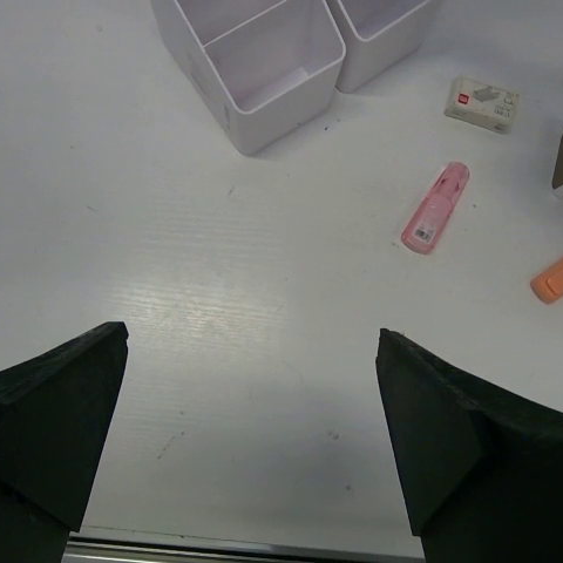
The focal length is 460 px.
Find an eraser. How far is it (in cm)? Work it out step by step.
Pixel: (480, 104)
Endpoints: (449, 94), (515, 115)
Apparent span = √((515 - 449)² + (115 - 94)²) = 69 px
Real span ≈ 5.8 cm
Distance = focal length × real span / apparent span = 460 × 5.8 / 69 = 38.7 cm
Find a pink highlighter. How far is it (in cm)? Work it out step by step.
Pixel: (427, 223)
Endpoints: (424, 199), (450, 215)
Apparent span = √((450 - 424)² + (215 - 199)²) = 31 px
Real span ≈ 2.5 cm
Distance = focal length × real span / apparent span = 460 × 2.5 / 31 = 37.1 cm
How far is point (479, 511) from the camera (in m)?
0.076
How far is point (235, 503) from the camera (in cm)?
34.5
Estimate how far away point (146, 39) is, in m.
0.407
